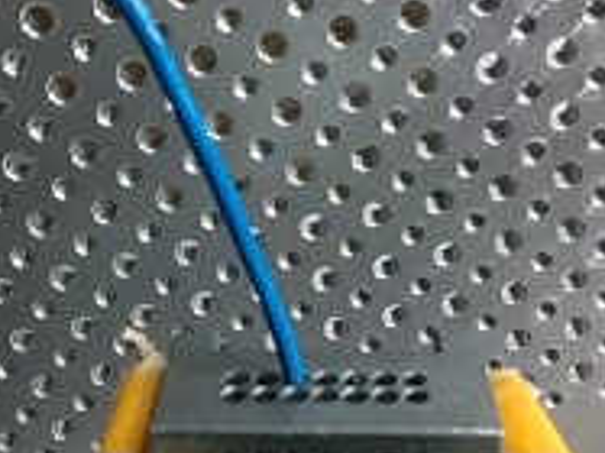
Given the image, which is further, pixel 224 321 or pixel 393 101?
pixel 224 321

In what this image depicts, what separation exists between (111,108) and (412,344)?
0.127 meters

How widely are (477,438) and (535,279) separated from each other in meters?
0.216

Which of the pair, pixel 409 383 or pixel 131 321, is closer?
pixel 409 383

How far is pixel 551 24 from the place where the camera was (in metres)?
0.275

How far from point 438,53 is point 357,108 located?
0.028 m

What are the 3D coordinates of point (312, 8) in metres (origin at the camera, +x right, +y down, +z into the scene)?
(0.003, -0.060, 0.270)

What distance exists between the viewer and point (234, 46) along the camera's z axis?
0.273 m

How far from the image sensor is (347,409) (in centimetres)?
11.4

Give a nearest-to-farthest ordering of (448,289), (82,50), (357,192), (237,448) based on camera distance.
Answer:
(237,448) → (82,50) → (357,192) → (448,289)

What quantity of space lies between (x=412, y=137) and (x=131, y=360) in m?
0.120

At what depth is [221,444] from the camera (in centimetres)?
11.1

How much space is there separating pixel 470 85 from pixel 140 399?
0.188m

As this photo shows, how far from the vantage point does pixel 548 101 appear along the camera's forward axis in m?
0.287

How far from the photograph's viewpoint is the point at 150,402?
0.394 ft

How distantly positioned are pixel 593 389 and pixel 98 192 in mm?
186

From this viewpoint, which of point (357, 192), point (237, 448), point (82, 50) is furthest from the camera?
point (357, 192)

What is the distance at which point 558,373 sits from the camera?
0.340m

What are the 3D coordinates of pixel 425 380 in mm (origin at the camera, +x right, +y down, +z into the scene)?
(15, 19, 119)

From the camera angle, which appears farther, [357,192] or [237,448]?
[357,192]

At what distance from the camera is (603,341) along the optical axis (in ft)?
1.107

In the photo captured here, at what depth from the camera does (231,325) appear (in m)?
0.321

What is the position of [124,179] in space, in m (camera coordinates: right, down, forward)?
(-0.054, -0.014, 0.294)
